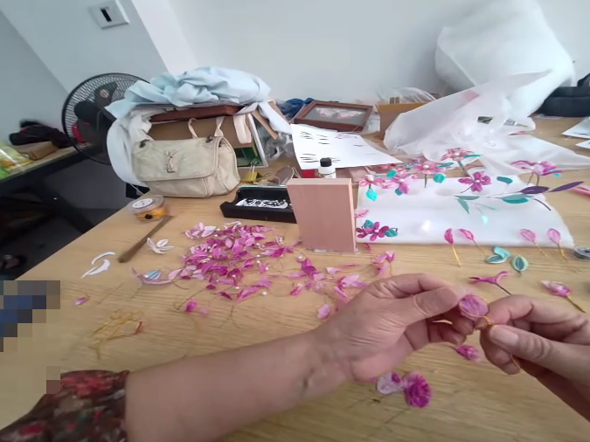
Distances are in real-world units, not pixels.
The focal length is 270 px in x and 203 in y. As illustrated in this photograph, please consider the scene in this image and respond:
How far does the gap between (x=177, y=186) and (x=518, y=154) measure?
0.73m

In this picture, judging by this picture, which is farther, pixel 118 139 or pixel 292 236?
pixel 118 139

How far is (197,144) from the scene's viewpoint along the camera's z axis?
564 millimetres

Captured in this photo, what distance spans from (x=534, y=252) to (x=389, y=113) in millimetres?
581

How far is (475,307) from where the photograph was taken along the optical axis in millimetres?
178

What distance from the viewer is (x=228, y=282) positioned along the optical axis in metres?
0.39

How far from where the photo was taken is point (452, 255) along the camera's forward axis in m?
0.36

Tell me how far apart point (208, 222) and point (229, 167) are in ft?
0.59

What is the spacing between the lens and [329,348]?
0.20 metres

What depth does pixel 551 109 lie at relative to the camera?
0.73 m

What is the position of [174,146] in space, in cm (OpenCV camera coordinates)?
(-25.9, -21.2, 57.7)

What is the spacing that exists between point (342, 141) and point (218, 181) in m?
0.36

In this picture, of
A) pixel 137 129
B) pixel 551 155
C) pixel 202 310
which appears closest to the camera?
pixel 202 310

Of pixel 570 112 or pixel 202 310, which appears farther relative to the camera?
pixel 570 112

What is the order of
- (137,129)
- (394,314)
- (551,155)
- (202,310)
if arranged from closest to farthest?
(394,314) < (202,310) < (551,155) < (137,129)

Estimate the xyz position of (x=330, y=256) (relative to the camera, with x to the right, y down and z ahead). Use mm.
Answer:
(52, 67, 399)

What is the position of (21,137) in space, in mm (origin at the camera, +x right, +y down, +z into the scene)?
(-1311, -534, 1296)

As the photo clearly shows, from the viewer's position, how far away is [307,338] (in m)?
0.20

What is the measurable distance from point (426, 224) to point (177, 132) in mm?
613

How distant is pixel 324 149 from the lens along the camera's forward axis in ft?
2.16

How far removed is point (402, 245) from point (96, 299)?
455 millimetres

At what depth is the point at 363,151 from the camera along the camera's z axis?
659 millimetres
